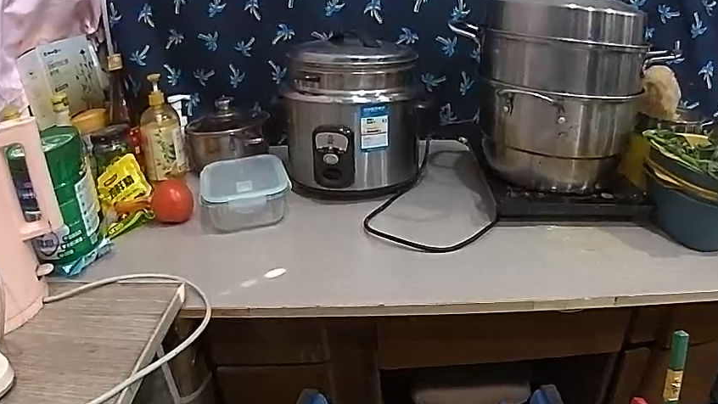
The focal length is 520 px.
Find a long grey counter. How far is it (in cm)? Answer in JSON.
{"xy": [510, 264], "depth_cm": 73.1}
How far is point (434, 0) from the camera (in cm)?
98.9
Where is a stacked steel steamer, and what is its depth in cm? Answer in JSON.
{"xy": [560, 85], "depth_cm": 74.0}
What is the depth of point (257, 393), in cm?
84.5
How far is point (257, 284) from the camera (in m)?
0.670
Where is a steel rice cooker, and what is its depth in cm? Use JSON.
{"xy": [349, 124], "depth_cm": 82.3}
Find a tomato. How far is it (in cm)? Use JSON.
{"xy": [172, 199], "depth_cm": 80.3}
